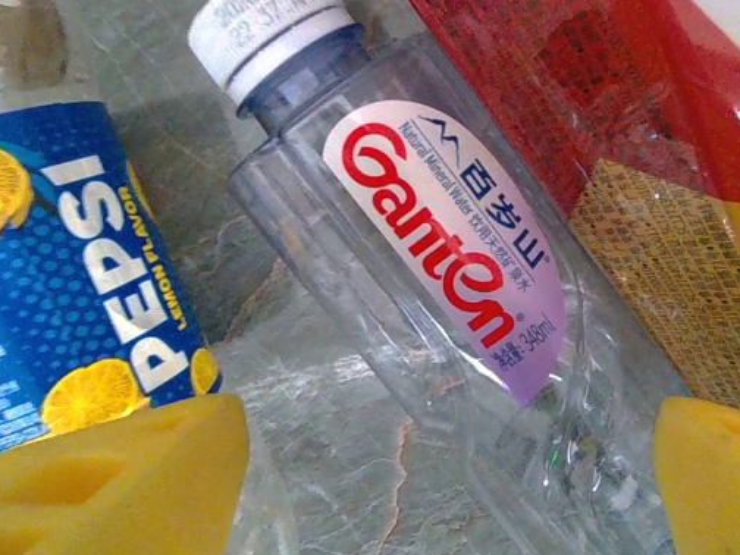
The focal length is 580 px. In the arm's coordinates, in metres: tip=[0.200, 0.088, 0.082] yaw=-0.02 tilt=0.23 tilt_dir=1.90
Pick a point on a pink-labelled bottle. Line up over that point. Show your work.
Pink-labelled bottle: pixel (386, 185)
Spot straight below the gripper: (459, 362)
Error right in the image ≈ -0.014 m
Error up in the image ≈ 0.036 m
Image right, in the arm's axes = (cos(yaw), sin(yaw)) = (cos(-0.02), sin(-0.02)) = (1.000, -0.020)
Image up, in the arm's axes = (-sin(yaw), cos(yaw)) = (0.020, 1.000)
Move = error right × image right + error up × image up = -0.014 × (1.000, -0.020) + 0.036 × (0.020, 1.000) = (-0.013, 0.036) m
Target = tip + move = (0.200, 0.088) + (-0.013, 0.036) = (0.187, 0.124) m
Length of the move = √((-0.013)² + 0.036²) = 0.038 m
Lined up already (within 0.02 m)? 0.038 ≥ 0.02, so no
